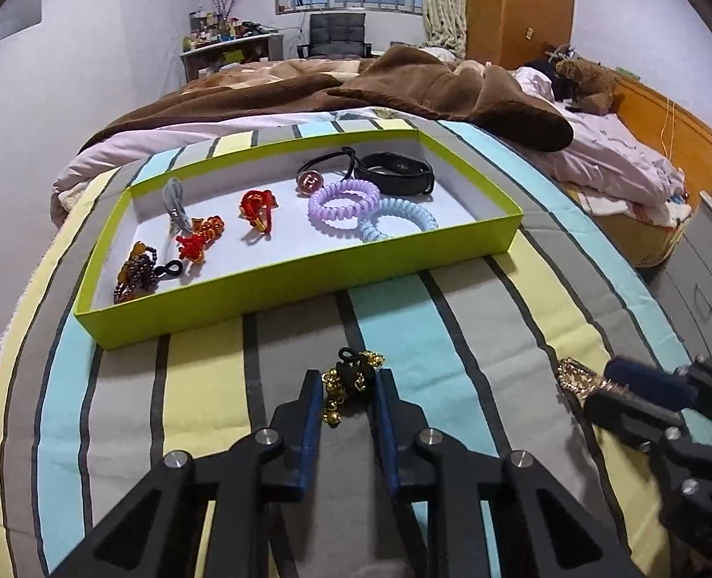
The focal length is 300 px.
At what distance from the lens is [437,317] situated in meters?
0.15

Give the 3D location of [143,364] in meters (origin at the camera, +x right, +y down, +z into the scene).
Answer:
(-0.113, 0.039, 0.129)

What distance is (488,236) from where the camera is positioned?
0.569 ft

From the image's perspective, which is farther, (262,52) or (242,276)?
(262,52)

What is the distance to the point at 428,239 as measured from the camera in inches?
6.15

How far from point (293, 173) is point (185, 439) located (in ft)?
0.73

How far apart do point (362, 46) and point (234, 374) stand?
2541 millimetres

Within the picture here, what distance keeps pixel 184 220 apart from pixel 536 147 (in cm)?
63.6

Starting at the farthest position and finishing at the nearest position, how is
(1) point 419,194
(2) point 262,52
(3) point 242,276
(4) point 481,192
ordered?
1. (2) point 262,52
2. (1) point 419,194
3. (4) point 481,192
4. (3) point 242,276

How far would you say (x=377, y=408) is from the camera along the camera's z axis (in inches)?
4.18

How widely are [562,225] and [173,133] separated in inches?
24.71

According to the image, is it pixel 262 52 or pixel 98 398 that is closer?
pixel 98 398

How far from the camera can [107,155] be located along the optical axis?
0.41 metres

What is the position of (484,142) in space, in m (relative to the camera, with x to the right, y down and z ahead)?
(0.168, -0.192, 0.336)

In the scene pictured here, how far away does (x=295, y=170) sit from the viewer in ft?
0.82

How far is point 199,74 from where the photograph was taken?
1.64 metres

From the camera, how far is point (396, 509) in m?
0.09

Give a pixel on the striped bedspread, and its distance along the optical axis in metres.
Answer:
[195, 395], 0.121 metres
